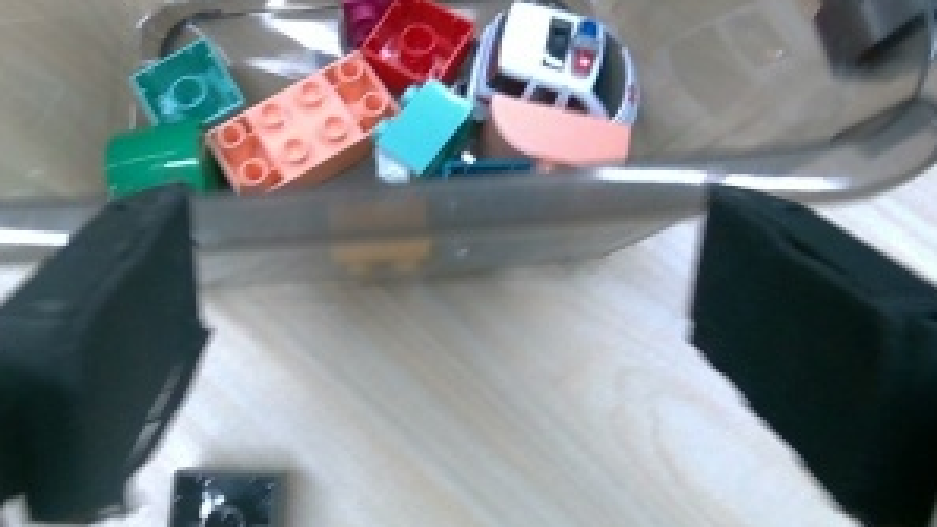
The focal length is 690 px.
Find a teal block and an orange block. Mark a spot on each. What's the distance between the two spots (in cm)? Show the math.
Teal block: at (187, 89), depth ~ 25.4 cm
Orange block: at (298, 137), depth ~ 24.0 cm
Gap in the image plane ~ 4.6 cm
Depth gap = 25.4 - 24.0 = 1.4 cm
Total distance = sqrt(gap in the image plane**2 + depth gap**2) = sqrt(4.6**2 + 1.4**2) = 4.8 cm
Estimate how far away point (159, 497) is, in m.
0.226
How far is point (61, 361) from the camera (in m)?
0.063
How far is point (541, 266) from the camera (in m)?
0.252
